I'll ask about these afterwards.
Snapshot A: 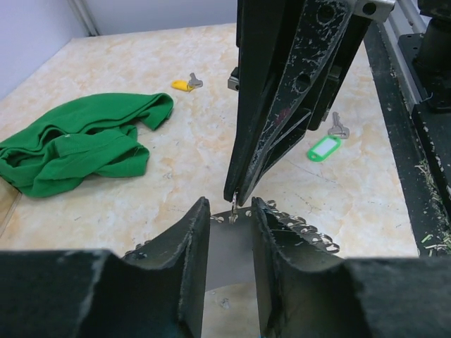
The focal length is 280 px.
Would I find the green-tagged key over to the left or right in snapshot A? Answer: Right.
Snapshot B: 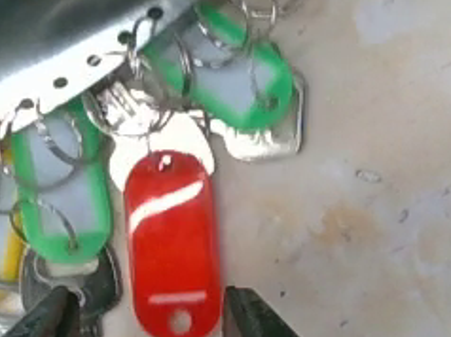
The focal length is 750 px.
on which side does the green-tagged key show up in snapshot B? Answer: Left.
